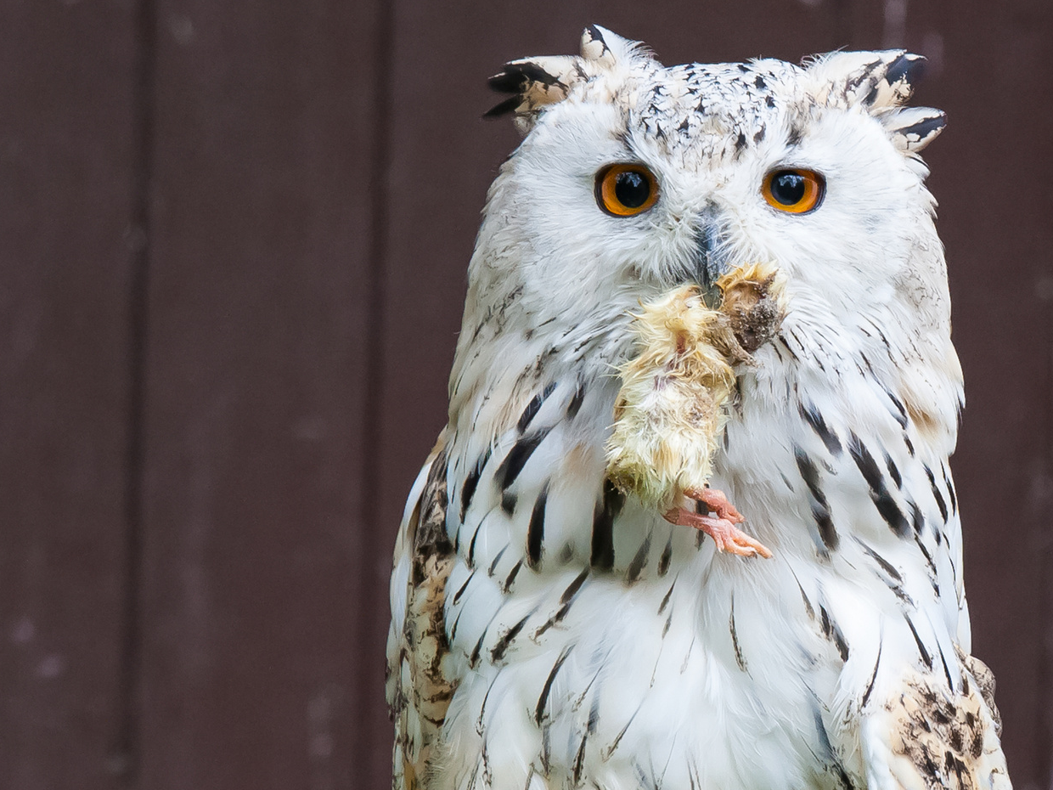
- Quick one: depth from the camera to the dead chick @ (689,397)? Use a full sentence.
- The z-distance from the camera to the dead chick @ (689,397) is 57.7 centimeters.
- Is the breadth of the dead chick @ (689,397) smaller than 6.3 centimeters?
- yes
